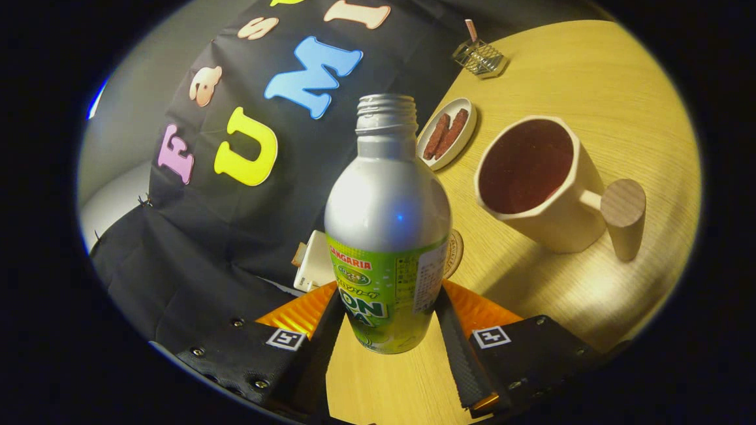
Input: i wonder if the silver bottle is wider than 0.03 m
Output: yes
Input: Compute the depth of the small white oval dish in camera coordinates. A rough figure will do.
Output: ~0.43 m
